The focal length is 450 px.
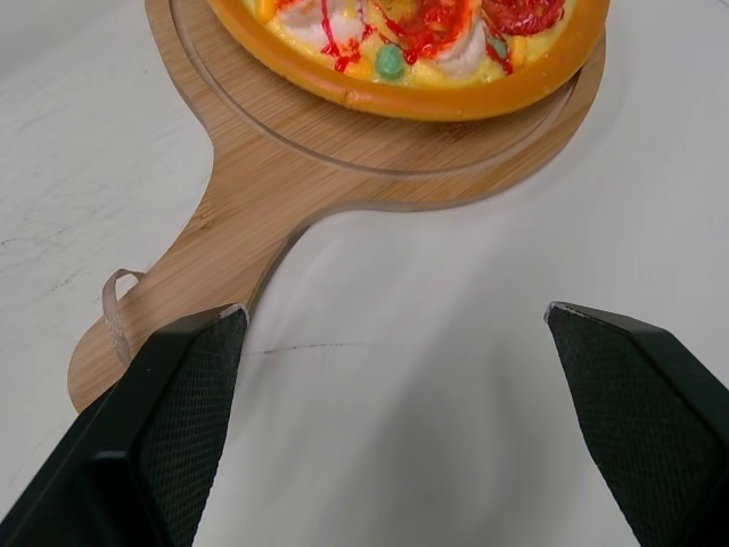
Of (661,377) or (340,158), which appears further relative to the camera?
(340,158)

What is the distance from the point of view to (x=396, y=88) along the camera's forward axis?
0.490 ft

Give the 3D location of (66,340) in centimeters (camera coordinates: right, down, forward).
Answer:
(-9.9, 2.2, 14.7)

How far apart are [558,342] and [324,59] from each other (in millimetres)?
119

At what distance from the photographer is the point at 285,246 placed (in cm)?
15.5

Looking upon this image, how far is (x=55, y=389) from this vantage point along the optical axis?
0.465 feet

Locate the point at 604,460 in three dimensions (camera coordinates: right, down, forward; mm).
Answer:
(44, 34, 81)

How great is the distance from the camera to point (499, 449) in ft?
0.49

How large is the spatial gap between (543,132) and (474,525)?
144 millimetres

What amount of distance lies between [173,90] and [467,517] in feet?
0.62

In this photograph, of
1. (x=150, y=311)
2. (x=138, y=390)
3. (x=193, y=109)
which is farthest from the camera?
(x=193, y=109)

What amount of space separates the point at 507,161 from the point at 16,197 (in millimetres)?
178

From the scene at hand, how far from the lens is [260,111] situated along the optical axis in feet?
0.54

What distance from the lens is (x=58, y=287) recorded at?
15.0cm

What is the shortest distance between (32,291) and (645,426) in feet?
0.58

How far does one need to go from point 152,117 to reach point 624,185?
0.19 m

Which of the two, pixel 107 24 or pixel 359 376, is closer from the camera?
pixel 359 376

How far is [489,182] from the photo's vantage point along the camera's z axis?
0.547 feet

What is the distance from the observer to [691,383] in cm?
6.5

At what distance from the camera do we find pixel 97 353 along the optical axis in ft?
0.44

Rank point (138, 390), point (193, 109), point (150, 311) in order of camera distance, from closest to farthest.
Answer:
point (138, 390) → point (150, 311) → point (193, 109)

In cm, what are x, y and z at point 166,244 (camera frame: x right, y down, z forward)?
(-7.1, -1.0, 16.0)

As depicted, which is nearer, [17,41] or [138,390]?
[138,390]
